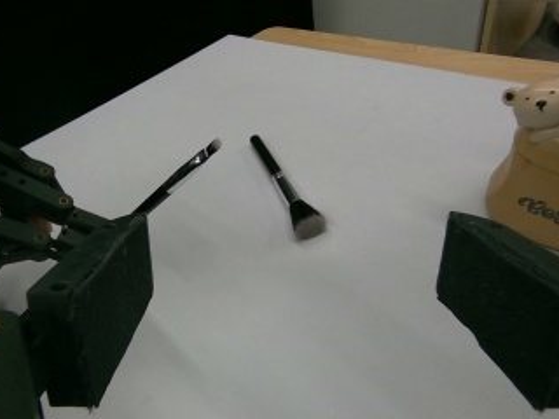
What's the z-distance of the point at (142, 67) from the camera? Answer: ~125.5 cm
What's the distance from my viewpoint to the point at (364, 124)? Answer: ~38.3 cm
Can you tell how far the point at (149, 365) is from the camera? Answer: ~23.4 cm
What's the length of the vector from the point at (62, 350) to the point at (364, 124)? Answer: ~35.9 cm
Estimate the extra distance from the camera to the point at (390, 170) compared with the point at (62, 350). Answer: ~26.5 cm
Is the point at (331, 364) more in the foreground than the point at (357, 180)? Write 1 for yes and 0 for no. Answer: 1
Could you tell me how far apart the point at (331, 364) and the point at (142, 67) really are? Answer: ~128.1 cm
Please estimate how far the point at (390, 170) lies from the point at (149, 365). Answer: ~23.8 cm
